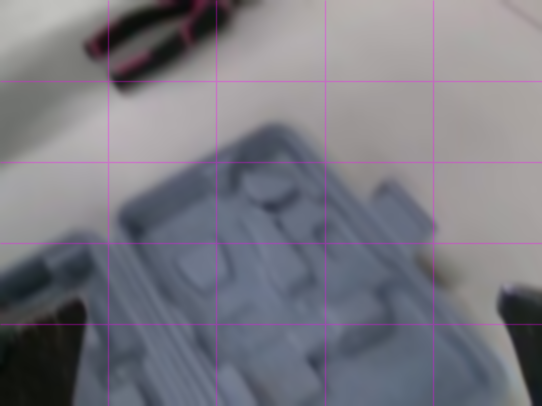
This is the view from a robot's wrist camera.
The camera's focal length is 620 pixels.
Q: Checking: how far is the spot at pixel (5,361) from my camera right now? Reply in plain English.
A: 67 millimetres or so.
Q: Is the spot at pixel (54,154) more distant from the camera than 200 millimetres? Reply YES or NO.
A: YES
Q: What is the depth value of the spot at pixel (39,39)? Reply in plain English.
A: The depth is 473 millimetres.
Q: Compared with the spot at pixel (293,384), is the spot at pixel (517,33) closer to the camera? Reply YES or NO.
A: NO
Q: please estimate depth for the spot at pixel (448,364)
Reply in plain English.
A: 293 millimetres.
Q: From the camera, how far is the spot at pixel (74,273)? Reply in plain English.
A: The camera is 339 millimetres from the spot at pixel (74,273).
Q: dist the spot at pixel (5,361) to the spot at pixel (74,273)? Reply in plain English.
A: Looks like 284 millimetres.
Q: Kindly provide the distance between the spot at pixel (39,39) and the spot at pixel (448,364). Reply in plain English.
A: Somewhere around 376 millimetres.
